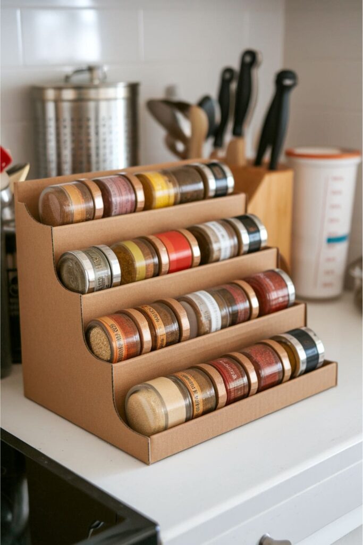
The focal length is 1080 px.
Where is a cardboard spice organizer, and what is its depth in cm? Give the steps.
Pixel: (107, 381)
Edges: (19, 270), (296, 401)
Size in the image = √((296 - 19)² + (401 - 270)²) = 306 px
True size ≈ 38.6 cm
Depth = focal length × true size / size in the image = 1080 × 38.6 / 306 = 136.2 cm
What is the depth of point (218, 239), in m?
1.426
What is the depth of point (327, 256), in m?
1.767
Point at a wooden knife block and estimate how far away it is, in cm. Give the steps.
Pixel: (269, 203)
Edges: (253, 165), (289, 271)
Size in the image = √((289 - 253)² + (271 - 165)²) = 112 px
True size ≈ 17.6 cm
Depth = focal length × true size / size in the image = 1080 × 17.6 / 112 = 169.7 cm
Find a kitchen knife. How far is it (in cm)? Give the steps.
Pixel: (244, 105)
Edges: (234, 163), (252, 50)
Size in the image = √((252 - 234)² + (163 - 50)²) = 114 px
True size ≈ 18.4 cm
Depth = focal length × true size / size in the image = 1080 × 18.4 / 114 = 174.3 cm
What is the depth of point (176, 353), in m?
1.335
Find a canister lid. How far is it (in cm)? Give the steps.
Pixel: (85, 87)
Edges: (32, 89), (138, 84)
Size in the image = √((138 - 32)² + (89 - 84)²) = 106 px
True size ≈ 15.8 cm
Depth = focal length × true size / size in the image = 1080 × 15.8 / 106 = 161.0 cm
